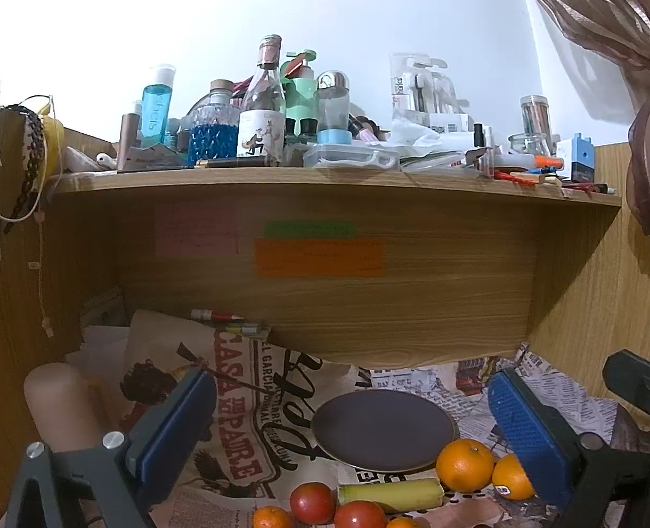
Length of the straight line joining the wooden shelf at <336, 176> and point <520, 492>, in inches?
I get 14.6 in.

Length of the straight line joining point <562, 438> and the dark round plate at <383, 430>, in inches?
I get 15.6 in.

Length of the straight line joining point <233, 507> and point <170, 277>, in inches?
I get 14.7 in.

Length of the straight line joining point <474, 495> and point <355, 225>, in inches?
I get 16.6 in.

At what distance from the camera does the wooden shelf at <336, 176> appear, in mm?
The wooden shelf at <336, 176> sits about 294 mm away.

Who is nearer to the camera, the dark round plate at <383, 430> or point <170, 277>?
Looks like the dark round plate at <383, 430>.

